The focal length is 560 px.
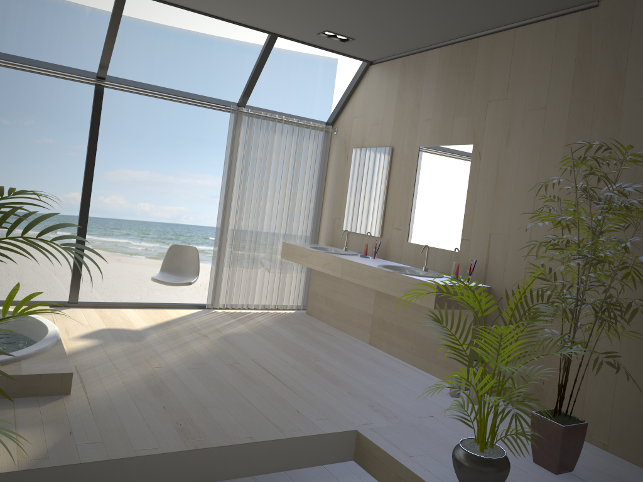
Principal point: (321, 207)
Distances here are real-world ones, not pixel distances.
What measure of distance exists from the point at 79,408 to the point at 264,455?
1009mm

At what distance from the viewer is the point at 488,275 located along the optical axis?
4145 mm

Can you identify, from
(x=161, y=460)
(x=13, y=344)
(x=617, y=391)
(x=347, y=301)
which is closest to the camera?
(x=161, y=460)

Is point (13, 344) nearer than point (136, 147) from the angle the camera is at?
Yes

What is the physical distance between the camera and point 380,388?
12.7 feet

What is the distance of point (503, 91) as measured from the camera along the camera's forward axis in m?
4.21

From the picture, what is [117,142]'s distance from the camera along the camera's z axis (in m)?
14.9

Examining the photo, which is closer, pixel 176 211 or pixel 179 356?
pixel 179 356

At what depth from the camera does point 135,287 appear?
15.2 m

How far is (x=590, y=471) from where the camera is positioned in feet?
9.67

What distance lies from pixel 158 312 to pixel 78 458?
9.62ft

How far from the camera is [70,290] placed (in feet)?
16.7

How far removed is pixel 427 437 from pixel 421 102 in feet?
9.72

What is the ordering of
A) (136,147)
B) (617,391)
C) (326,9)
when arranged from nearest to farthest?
(617,391), (326,9), (136,147)

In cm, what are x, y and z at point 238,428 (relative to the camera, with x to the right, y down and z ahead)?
(-43, 116, 293)

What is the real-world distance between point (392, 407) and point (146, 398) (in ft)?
4.92

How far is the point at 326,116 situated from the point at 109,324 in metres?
12.4

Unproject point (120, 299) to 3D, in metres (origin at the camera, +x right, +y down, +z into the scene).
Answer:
(-5.47, 2.50, 15.11)

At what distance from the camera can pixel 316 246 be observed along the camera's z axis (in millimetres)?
5677

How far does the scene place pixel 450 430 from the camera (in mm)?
3271

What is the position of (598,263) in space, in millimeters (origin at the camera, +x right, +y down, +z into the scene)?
(1393, 283, 2792)

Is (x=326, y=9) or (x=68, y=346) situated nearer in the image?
(x=68, y=346)

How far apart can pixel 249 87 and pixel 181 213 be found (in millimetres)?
10523
